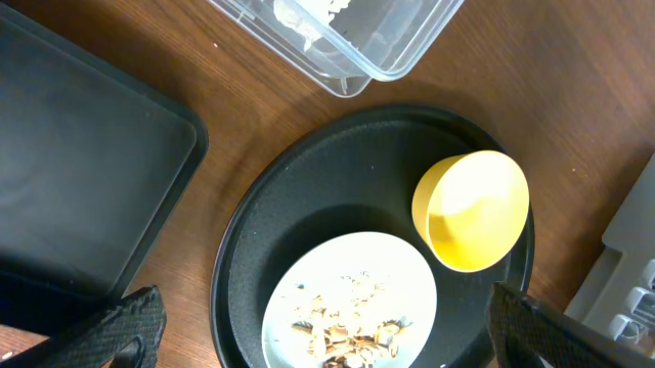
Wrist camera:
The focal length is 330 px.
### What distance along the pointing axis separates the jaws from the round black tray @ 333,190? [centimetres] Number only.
21.3

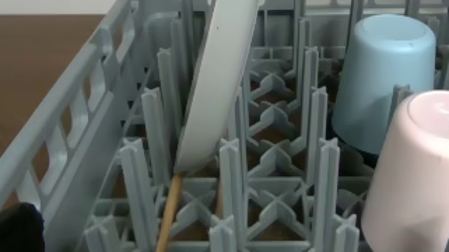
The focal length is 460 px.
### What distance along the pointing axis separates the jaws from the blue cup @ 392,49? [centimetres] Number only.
20.4

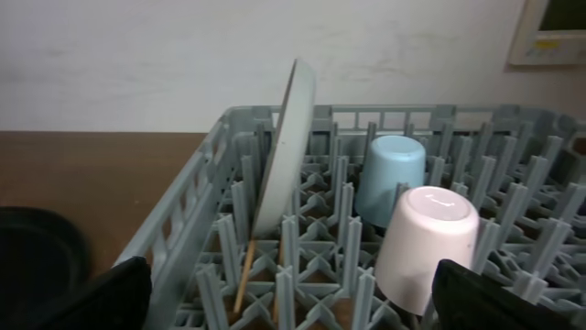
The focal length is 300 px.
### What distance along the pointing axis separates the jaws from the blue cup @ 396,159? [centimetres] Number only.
20.1

